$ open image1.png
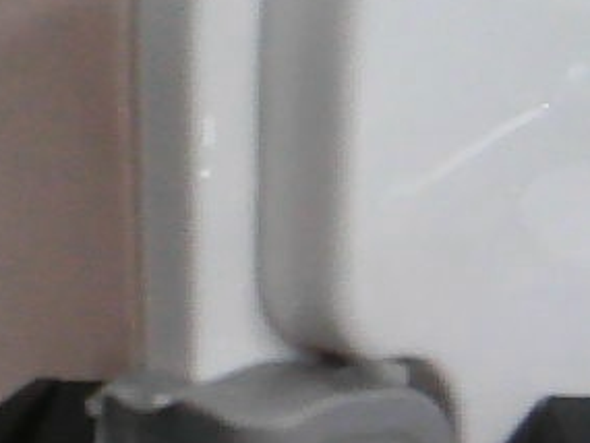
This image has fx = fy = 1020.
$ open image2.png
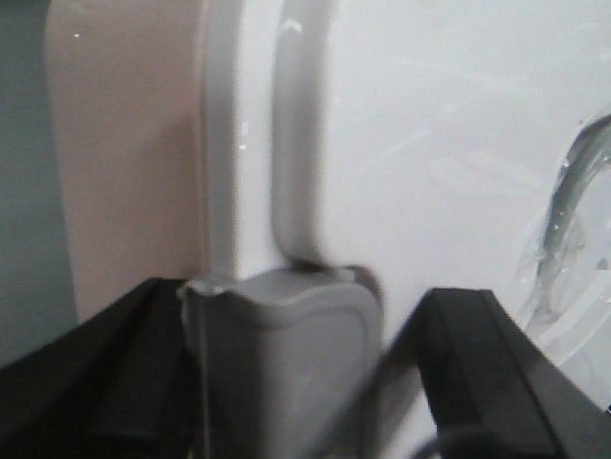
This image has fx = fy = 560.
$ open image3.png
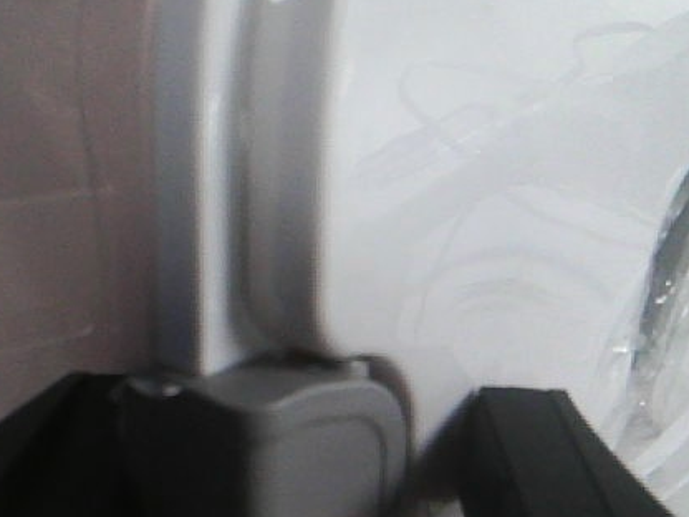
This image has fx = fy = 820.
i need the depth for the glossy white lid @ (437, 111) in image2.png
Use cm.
10.5

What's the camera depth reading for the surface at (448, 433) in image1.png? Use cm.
10.5

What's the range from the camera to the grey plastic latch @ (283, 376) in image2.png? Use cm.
9.1

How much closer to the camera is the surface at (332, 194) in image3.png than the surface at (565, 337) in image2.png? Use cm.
13.9

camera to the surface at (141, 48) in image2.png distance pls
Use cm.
9.0

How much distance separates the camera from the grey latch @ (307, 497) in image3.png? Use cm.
9.1

